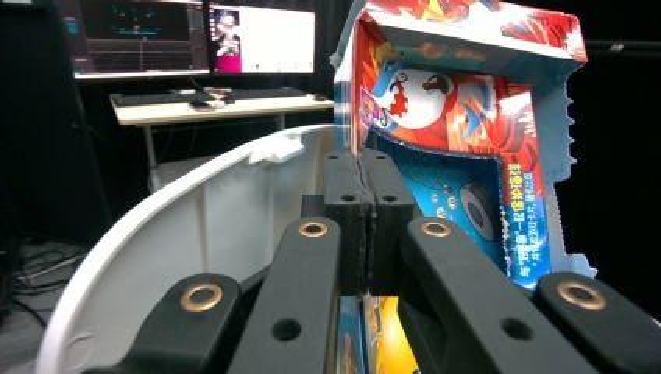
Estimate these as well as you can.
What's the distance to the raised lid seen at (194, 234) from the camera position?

9.9 centimetres

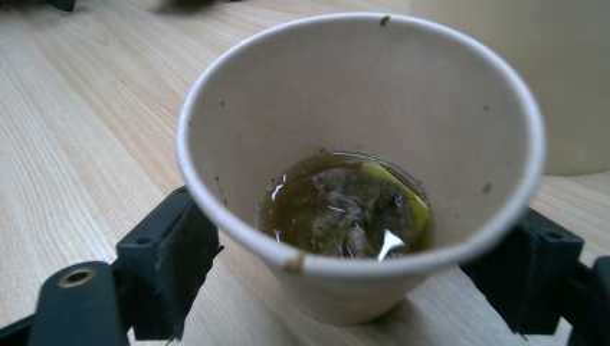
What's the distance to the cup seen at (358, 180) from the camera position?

9.9 centimetres

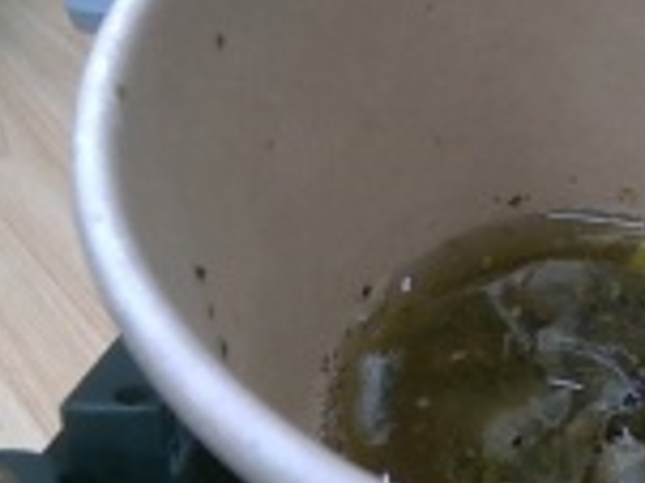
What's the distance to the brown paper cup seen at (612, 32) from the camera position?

11.4 centimetres

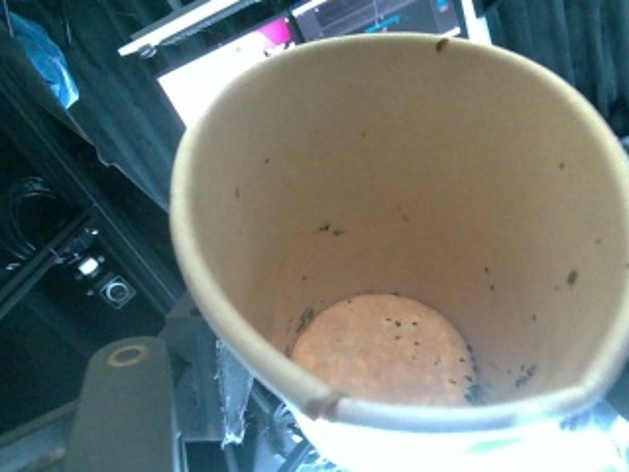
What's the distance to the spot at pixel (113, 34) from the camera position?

182.3 centimetres

